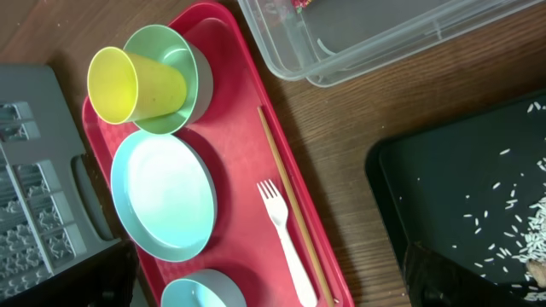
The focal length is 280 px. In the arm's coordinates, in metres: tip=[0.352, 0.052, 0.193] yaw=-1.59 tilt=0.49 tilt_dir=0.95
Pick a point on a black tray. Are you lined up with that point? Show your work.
Black tray: pixel (440, 165)
Going straight down, the gripper lands at: (351, 158)
Offset right in the image ≈ 0.078 m
Offset up in the image ≈ 0.001 m
Image right, in the arm's axes = (cos(yaw), sin(yaw)) = (cos(-1.59), sin(-1.59)) = (-0.019, -1.000)
Image up, in the arm's axes = (-sin(yaw), cos(yaw)) = (1.000, -0.019)
Move = offset right * image right + offset up * image up = 0.078 * (-0.019, -1.000) + 0.001 * (1.000, -0.019) = (0.000, -0.078) m
New position = tip + move = (0.352, 0.052) + (0.000, -0.078) = (0.352, -0.026) m
Length of the move = sqrt(0.000^2 + (-0.078)^2) = 0.078 m
Lined up (within 0.02 m)? 0.078 >= 0.02, so no
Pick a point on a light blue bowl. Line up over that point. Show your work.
Light blue bowl: pixel (164, 193)
Going straight down, the gripper lands at: (351, 158)
Offset right in the image ≈ -0.250 m
Offset up in the image ≈ -0.069 m
Image right, in the arm's axes = (cos(yaw), sin(yaw)) = (cos(-1.59), sin(-1.59)) = (-0.019, -1.000)
Image up, in the arm's axes = (-sin(yaw), cos(yaw)) = (1.000, -0.019)
Move = offset right * image right + offset up * image up = -0.250 * (-0.019, -1.000) + (-0.069) * (1.000, -0.019) = (-0.064, 0.251) m
New position = tip + move = (0.352, 0.052) + (-0.064, 0.251) = (0.288, 0.303) m
Length of the move = sqrt((-0.064)^2 + 0.251^2) = 0.259 m
Lined up to begin with (within 0.02 m)? 0.259 >= 0.02, so no
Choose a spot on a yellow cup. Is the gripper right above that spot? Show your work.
Yellow cup: pixel (137, 89)
Going straight down, the gripper lands at: (351, 158)
Offset right in the image ≈ -0.189 m
Offset up in the image ≈ 0.065 m
Image right, in the arm's axes = (cos(yaw), sin(yaw)) = (cos(-1.59), sin(-1.59)) = (-0.019, -1.000)
Image up, in the arm's axes = (-sin(yaw), cos(yaw)) = (1.000, -0.019)
Move = offset right * image right + offset up * image up = -0.189 * (-0.019, -1.000) + 0.065 * (1.000, -0.019) = (0.069, 0.188) m
New position = tip + move = (0.352, 0.052) + (0.069, 0.188) = (0.421, 0.240) m
Length of the move = sqrt(0.069^2 + 0.188^2) = 0.200 m
Lined up (within 0.02 m)? 0.200 >= 0.02, so no
